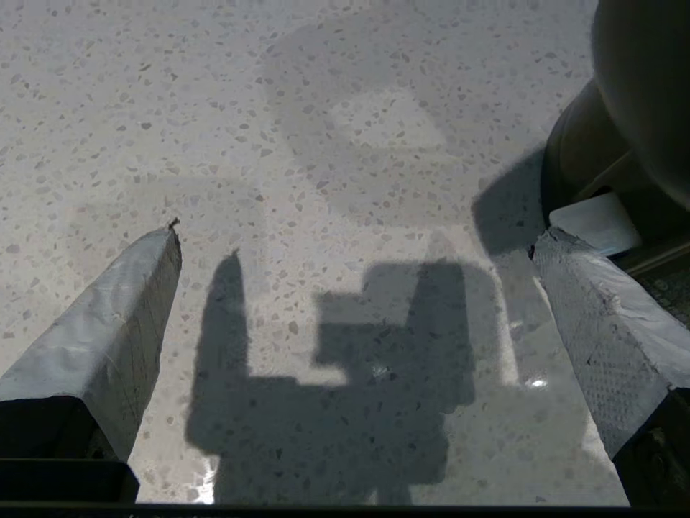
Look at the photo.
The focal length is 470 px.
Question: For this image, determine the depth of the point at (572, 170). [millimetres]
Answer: Roughly 166 mm.

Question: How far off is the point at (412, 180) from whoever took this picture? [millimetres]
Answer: Roughly 192 mm.

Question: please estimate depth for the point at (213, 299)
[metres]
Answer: Roughly 0.168 m.

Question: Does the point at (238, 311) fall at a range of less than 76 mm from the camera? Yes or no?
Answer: No.

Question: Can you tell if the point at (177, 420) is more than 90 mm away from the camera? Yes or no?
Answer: Yes.

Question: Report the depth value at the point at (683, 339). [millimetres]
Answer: Roughly 86 mm.

